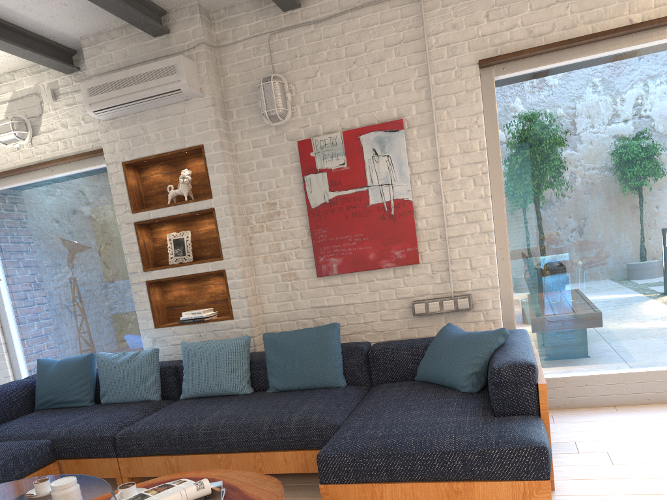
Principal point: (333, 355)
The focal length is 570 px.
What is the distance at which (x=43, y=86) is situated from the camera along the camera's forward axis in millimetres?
4440

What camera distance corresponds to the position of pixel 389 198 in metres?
3.86

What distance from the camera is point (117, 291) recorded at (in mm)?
4757

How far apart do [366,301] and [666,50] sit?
2352 millimetres

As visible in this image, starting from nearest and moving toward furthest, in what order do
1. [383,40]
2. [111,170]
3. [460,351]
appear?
[460,351] → [383,40] → [111,170]

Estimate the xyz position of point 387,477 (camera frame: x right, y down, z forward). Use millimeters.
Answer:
(238, 534, 2489)

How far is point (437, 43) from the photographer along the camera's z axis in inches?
142

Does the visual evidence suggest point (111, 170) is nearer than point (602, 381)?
No

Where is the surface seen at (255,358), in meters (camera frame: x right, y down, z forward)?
(-0.55, 0.02, 3.96)

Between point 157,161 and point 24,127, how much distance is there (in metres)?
1.16

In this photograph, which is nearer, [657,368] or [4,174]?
[657,368]

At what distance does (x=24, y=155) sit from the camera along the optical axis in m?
4.62

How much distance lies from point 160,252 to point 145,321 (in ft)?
1.82

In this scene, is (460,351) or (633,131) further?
(633,131)

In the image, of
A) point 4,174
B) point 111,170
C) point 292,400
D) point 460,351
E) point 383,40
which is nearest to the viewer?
point 460,351

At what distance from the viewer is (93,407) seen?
4.11m

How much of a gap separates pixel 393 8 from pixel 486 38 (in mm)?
630

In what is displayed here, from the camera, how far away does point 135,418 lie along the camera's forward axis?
146 inches

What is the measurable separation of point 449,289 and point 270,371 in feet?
4.42

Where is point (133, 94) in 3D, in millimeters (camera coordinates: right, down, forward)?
(-1360, -1774, 3856)

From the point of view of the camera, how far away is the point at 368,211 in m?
3.92

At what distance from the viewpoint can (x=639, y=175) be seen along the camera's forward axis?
3.54m

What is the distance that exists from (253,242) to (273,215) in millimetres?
261
